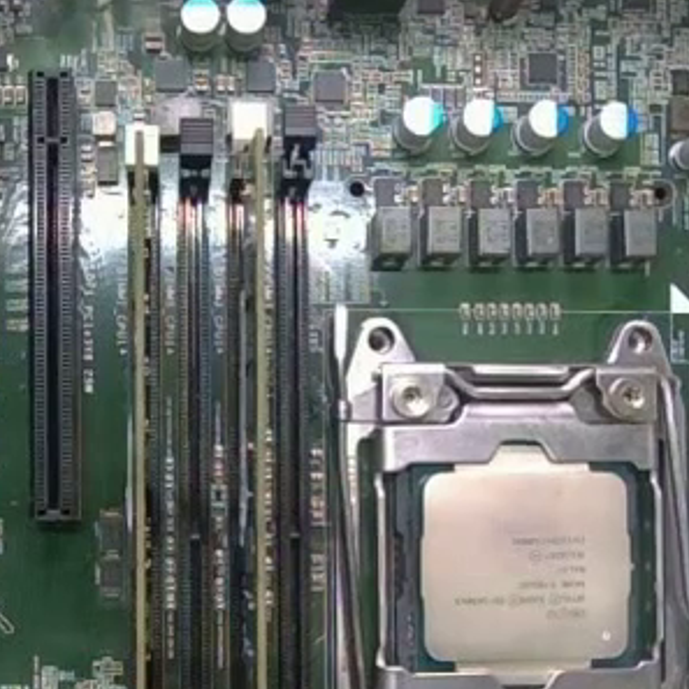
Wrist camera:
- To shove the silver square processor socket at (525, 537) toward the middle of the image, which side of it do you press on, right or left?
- Right
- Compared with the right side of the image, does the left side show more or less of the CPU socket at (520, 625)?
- Less
